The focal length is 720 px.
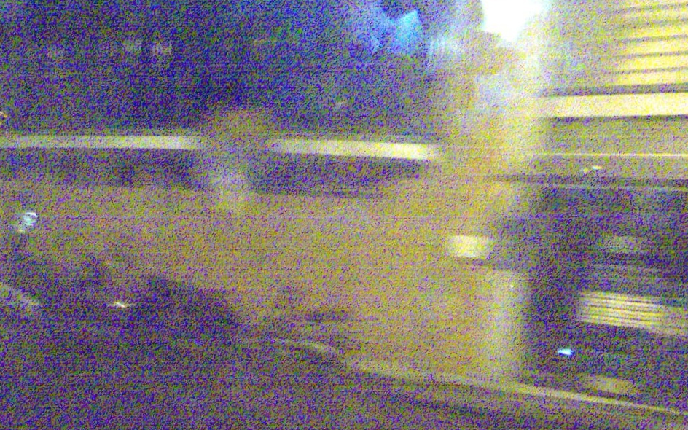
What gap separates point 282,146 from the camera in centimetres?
1131

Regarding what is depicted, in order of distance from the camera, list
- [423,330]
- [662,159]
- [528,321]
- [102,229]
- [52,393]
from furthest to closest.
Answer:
[102,229] > [528,321] > [423,330] > [662,159] > [52,393]

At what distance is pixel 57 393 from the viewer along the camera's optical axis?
272 inches

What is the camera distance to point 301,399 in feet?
26.9

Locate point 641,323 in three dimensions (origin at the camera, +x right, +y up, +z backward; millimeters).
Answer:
(3782, -1373, -9761)

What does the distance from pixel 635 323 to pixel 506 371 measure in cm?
173

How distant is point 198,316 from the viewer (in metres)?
11.5

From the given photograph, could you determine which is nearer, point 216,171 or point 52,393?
point 52,393

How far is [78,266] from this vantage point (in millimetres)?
13776

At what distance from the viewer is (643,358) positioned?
9813 millimetres

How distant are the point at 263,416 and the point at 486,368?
4212 mm

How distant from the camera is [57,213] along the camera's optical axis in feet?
46.8

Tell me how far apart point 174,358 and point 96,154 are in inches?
198

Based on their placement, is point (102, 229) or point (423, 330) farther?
point (102, 229)

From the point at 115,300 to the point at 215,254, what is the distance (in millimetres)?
2034

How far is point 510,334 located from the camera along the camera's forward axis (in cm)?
1024

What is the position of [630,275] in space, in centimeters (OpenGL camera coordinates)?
(367, -78, -991)

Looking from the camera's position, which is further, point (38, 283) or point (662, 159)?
point (38, 283)

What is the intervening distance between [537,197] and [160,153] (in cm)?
622

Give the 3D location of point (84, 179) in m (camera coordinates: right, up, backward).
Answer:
(-5.21, 0.71, -14.06)

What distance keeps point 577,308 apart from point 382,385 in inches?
148

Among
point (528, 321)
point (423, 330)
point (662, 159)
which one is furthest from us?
point (528, 321)

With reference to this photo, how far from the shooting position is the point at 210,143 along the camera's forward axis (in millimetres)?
11738
